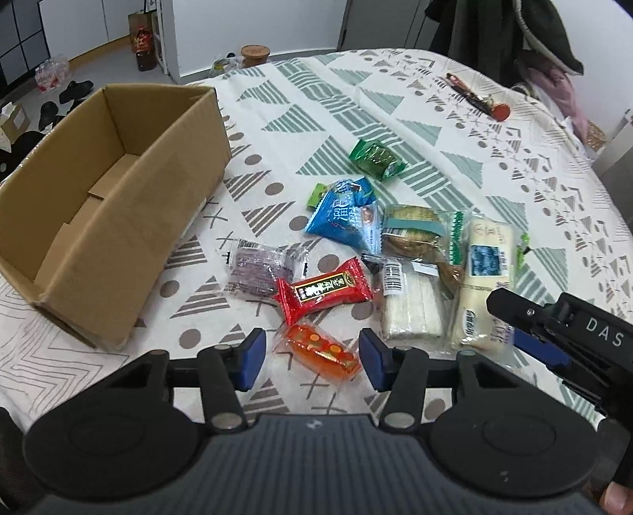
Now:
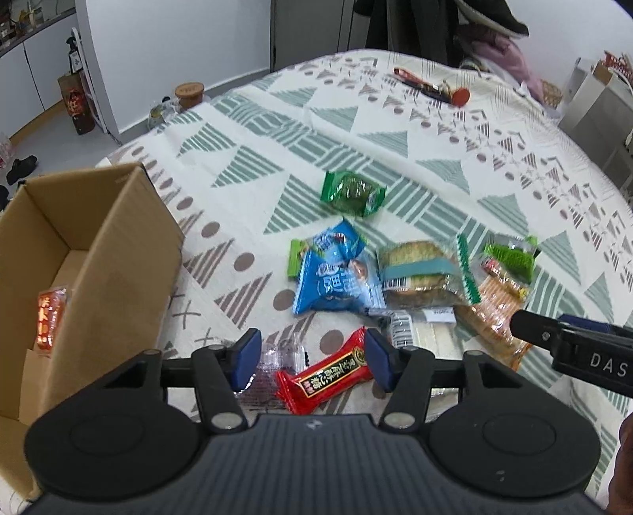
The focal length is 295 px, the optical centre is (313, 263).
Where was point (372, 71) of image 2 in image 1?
[425, 71]
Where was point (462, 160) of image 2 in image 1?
[484, 163]
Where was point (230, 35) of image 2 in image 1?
[305, 10]
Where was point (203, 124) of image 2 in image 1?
[264, 80]
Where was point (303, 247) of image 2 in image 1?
[325, 189]
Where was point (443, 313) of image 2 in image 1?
[428, 267]
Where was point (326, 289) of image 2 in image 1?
[334, 217]
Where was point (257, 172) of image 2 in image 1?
[302, 128]
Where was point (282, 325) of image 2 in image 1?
[292, 241]
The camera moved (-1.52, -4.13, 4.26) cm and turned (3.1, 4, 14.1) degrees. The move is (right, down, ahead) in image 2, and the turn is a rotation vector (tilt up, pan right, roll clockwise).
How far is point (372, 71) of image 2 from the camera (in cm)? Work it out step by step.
Same point in image 1: (425, 71)
Lens distortion: too large to triangulate
Depth by eye ~ 46.9 cm
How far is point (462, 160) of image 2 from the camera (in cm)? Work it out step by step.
Same point in image 1: (484, 163)
Lens distortion: too large to triangulate
Depth by eye ~ 32.5 cm
